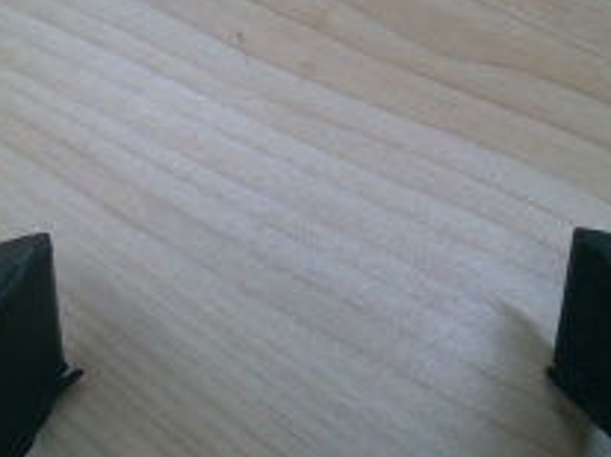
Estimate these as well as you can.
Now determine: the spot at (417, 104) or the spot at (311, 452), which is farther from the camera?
spot at (417, 104)

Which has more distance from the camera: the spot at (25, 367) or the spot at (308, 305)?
spot at (308, 305)

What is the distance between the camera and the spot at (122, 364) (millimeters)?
102

